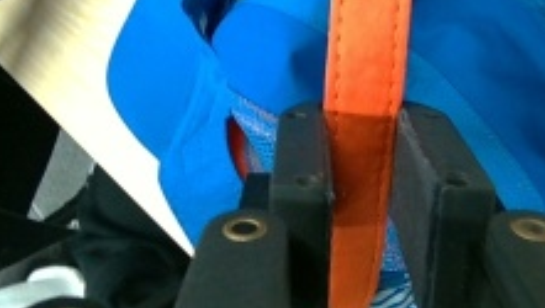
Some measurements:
Input: Give the pixel coordinates of an orange strap.
Output: x=366, y=48
